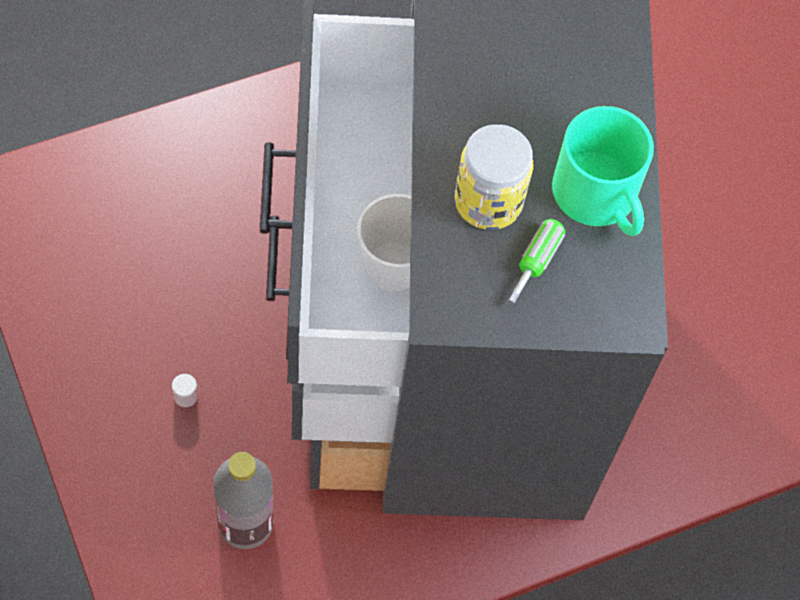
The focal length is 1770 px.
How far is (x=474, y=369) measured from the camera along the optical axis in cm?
175.5

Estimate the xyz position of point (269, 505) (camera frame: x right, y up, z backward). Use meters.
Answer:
(-0.151, -0.238, -2.048)

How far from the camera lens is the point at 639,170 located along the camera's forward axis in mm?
1762

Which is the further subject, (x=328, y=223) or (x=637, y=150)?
(x=328, y=223)

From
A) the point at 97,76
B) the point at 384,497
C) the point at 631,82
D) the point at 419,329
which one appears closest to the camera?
the point at 419,329

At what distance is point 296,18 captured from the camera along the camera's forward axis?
10.991 ft

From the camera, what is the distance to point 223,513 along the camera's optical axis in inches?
80.36

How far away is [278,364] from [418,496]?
0.886 ft

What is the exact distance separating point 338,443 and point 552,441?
349 mm

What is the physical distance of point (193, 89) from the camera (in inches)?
128.73

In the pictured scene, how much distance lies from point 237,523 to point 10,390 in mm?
1062

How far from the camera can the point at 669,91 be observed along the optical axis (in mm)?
2453

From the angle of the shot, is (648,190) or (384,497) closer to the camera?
(648,190)

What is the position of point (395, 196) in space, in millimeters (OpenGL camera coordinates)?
(-5, 109, -1860)

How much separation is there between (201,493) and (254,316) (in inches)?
9.72

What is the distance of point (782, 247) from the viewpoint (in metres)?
2.358

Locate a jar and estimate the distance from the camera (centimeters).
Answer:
(493,177), 167.4 centimeters

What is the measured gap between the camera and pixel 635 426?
223.6 cm

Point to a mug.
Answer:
(603, 157)
